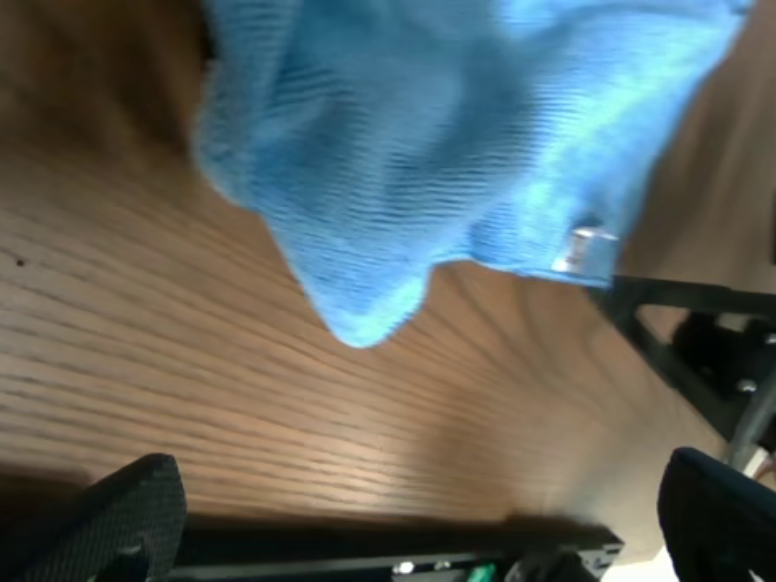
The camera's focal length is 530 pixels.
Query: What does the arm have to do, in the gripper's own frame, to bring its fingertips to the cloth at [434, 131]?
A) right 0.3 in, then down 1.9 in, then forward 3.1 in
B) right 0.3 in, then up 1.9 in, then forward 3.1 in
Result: B) right 0.3 in, then up 1.9 in, then forward 3.1 in
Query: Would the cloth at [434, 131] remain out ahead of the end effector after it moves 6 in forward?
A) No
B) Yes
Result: A) No
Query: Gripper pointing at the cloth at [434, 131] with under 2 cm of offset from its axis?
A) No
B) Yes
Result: A) No
